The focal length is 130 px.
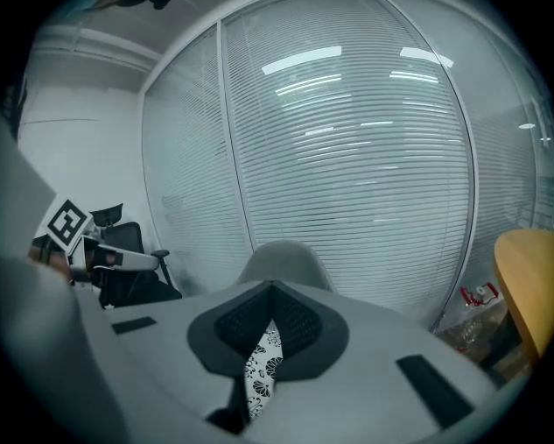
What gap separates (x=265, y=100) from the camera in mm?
480

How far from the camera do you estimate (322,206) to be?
50.7 centimetres

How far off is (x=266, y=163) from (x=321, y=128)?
0.893 feet

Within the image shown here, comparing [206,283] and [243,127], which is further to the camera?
[206,283]

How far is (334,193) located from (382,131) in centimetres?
31.8

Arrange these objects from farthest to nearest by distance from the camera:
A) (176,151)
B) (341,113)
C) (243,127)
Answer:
(176,151)
(243,127)
(341,113)

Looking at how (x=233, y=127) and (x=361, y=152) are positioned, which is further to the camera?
(x=233, y=127)

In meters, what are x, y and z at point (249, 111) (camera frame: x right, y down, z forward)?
(-0.130, -0.526, 0.515)

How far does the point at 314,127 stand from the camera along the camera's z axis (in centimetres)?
45.3

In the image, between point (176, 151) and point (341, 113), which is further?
point (176, 151)

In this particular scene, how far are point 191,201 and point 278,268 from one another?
2.325ft

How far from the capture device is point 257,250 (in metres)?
0.51

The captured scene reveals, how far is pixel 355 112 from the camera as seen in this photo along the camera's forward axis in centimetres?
38.3

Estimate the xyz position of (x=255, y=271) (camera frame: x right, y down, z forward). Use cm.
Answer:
(-8.2, 19.5, 49.4)

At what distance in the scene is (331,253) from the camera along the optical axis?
52.8 centimetres

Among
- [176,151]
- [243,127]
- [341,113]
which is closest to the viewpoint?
[341,113]

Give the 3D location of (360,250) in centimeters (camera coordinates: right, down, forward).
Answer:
(33.9, 11.5, 48.2)

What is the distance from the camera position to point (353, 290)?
51.0 cm

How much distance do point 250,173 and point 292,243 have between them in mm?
366

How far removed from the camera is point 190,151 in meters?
0.70

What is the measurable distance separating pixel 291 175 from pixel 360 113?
385 mm

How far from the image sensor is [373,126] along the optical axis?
14.71 inches

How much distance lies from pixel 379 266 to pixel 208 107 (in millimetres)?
1185
